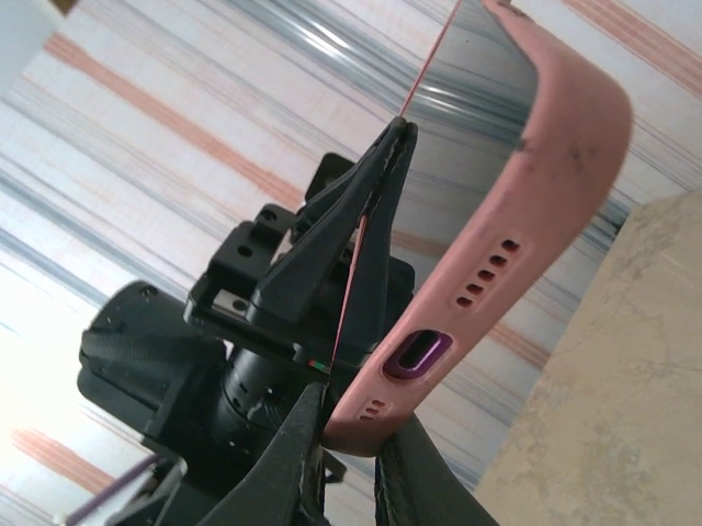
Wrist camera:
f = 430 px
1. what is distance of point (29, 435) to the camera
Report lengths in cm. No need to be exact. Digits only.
64
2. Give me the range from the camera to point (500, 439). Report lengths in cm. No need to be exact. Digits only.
69
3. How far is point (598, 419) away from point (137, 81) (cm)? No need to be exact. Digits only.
81
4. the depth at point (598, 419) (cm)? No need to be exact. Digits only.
48
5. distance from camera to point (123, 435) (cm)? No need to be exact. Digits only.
65
